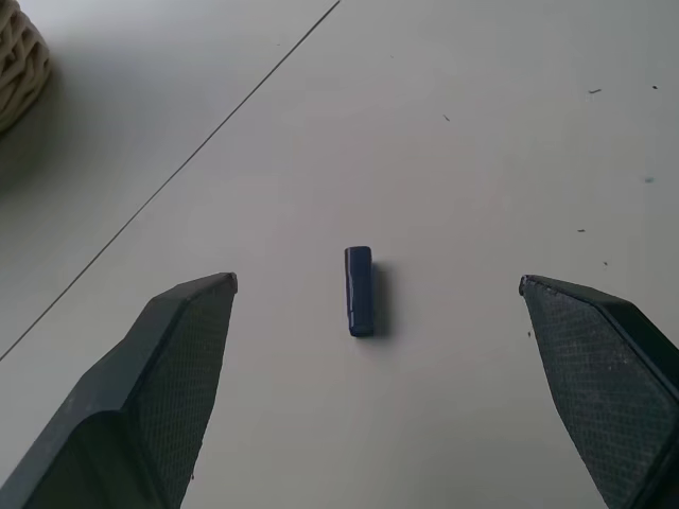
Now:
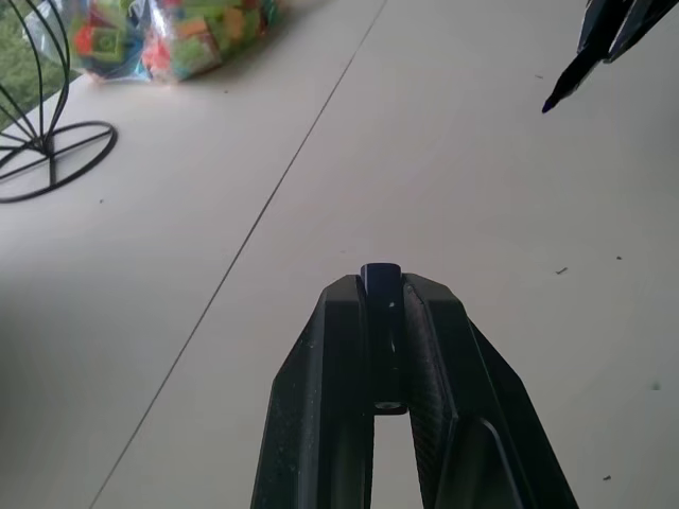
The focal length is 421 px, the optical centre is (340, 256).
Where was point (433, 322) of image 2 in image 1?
on the gripper
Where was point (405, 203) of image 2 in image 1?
[463, 20]
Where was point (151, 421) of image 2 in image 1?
[199, 151]
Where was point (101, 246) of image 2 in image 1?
[167, 27]
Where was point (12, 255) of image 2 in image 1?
[85, 26]
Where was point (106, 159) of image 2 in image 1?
out of view
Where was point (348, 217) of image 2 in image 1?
[405, 26]
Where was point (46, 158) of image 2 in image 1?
out of view
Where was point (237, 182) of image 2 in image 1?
out of view
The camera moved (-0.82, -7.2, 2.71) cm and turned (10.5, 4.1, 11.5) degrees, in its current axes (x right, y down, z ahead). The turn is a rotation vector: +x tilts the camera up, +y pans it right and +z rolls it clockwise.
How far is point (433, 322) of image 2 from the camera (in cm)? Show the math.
Same point in image 1: it moves with the camera, so can't triangulate
Estimated depth ≈ 7.2 cm
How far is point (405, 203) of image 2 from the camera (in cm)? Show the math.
Same point in image 1: (463, 20)
Lens distortion: small
With the camera's turn undone = (463, 20) rotated by (-10.5, -4.1, -11.5) degrees = (385, 100)
Disparity in y = 100 − 203 = -103 px
Pixels from centre = 100 − 256 = -156 px
Depth = (focal length × move down − pixels from centre × move ahead) ÷ disparity = (421 × (-7.2) − (-156) × 2.71) ÷ (-103) = (-3031.2 − (-422.76)) ÷ (-103) = -2608.44 ÷ (-103) = 25.3 cm
